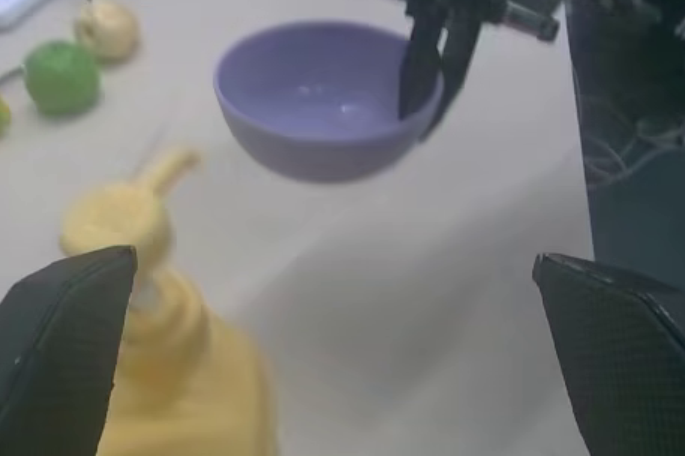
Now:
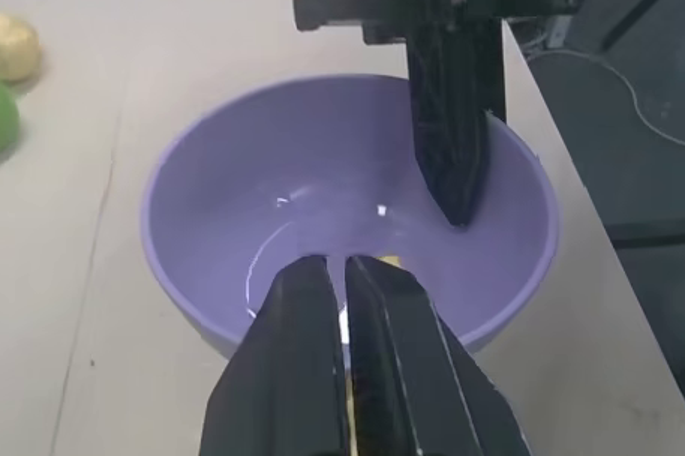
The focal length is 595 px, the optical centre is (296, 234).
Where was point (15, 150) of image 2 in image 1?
[89, 112]
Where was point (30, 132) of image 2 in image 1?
[105, 100]
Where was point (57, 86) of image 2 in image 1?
[140, 69]
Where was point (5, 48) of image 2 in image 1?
[104, 29]
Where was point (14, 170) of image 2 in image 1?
[80, 128]
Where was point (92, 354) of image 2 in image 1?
hidden
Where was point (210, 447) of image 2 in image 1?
on the gripper
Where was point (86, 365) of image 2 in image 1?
hidden
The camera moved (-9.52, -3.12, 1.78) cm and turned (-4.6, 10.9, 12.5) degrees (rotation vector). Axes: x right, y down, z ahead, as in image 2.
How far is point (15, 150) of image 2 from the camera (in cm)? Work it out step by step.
In image 1: (89, 112)
Lens distortion: small
Corrected for the turn = (89, 112) rotated by (4.6, -10.9, -12.5) degrees = (-84, 114)
Disparity in x = -84 − 15 = -99 px
Pixels from centre = -84 − 296 = -380 px
Depth = (focal length × move right − pixels from centre × move ahead) ÷ disparity = (595 × (-9.52) − (-380) × 1.78) ÷ (-99) = (-5664.4 − (-676.4)) ÷ (-99) = -4988 ÷ (-99) = 50.4 cm
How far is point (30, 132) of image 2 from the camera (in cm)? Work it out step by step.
In image 1: (105, 100)
Lens distortion: small
Corrected for the turn = (105, 100) rotated by (4.6, -10.9, -12.5) degrees = (-68, 98)
Disparity in x = -68 − 30 = -98 px
Pixels from centre = -68 − 296 = -364 px
Depth = (focal length × move right − pixels from centre × move ahead) ÷ disparity = (595 × (-9.52) − (-364) × 1.78) ÷ (-98) = (-5664.4 − (-647.92)) ÷ (-98) = -5016.48 ÷ (-98) = 51.2 cm
